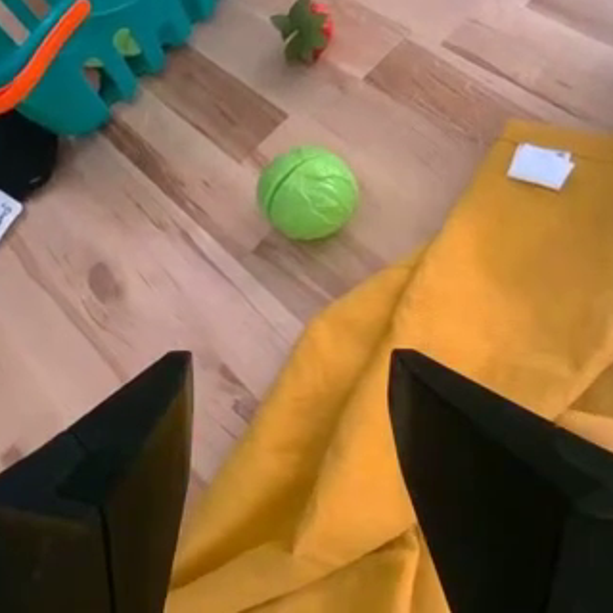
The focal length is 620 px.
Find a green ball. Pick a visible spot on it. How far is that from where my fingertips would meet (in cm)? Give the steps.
Where the fingertips would meet: at (301, 374), depth: about 10.9 cm
Green ball: at (307, 184), depth: about 31.3 cm
Forward = object depth - fingertip depth = 31.3 - 10.9 = 20.4 cm
Right of the fingertips: about 2.3 cm
Down from the fingertips: about -6.1 cm
Straight-line distance = sqrt(forward^2 + right^2 + down^2) = sqrt(20.4^2 + 2.3^2 + (-6.1)^2) = 21.4 cm
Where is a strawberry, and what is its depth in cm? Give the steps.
Location: (307, 25)
Edge pixels: (289, 8), (321, 52)
Apparent size = sqrt((321 - 289)^2 + (52 - 8)^2) = 54 px
True size: about 3.2 cm
Depth = focal length * true size / apparent size = 620 * 3.2 / 54 = 36.7 cm
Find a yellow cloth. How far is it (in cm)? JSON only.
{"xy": [600, 294], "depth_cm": 26.1}
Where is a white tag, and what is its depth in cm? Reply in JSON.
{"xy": [0, 209], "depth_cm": 42.9}
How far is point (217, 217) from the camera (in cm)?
37.2
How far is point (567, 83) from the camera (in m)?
0.331
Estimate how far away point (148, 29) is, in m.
0.396
